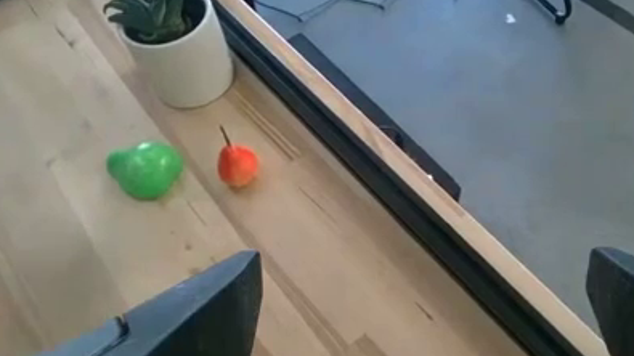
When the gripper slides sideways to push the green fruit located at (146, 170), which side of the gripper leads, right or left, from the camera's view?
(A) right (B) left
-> B
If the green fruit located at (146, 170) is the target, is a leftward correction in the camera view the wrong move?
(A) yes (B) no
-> B
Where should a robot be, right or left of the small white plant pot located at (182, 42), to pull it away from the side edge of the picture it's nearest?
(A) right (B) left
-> A
